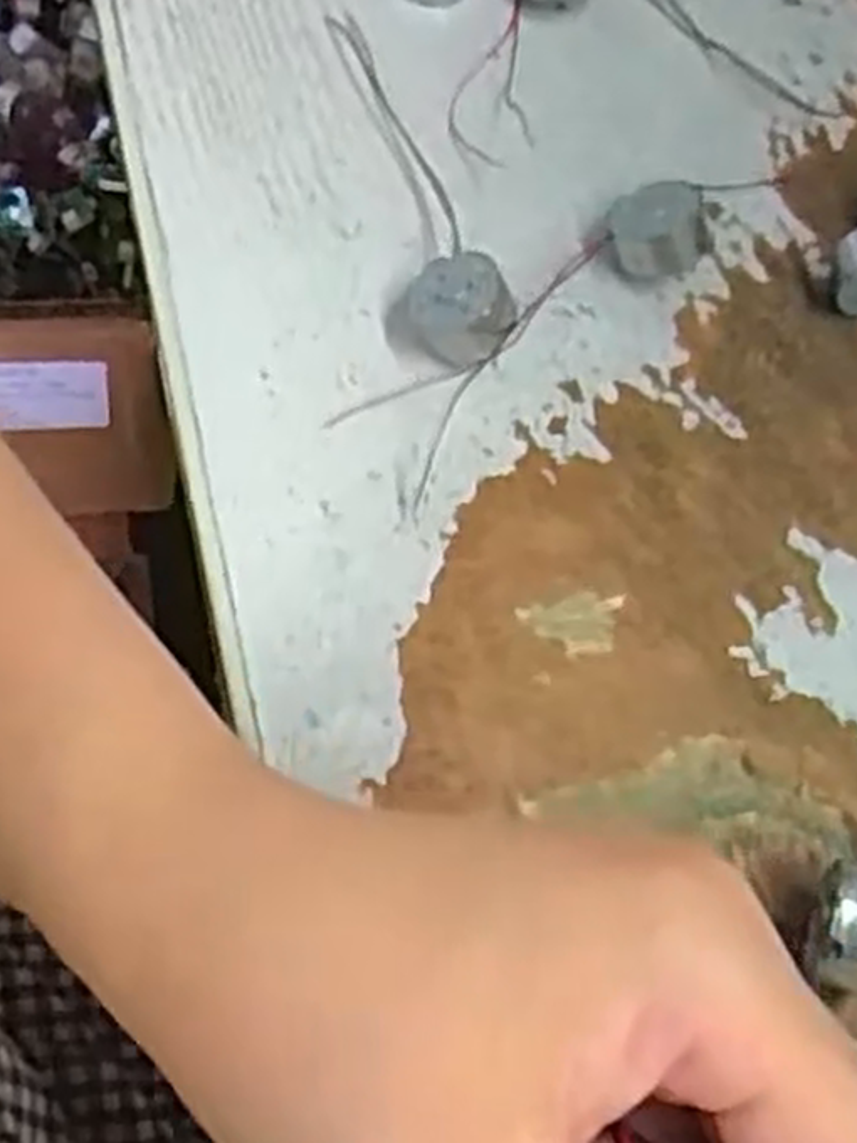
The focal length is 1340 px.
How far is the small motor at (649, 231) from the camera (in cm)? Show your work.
Opposite edges: (604, 231), (706, 231)
True size ≈ 2.6 cm
Size in pixels = 706 − 604 = 102 px
Depth = focal length × true size / size in pixels = 1340 × 2.6 / 102 = 34.2 cm
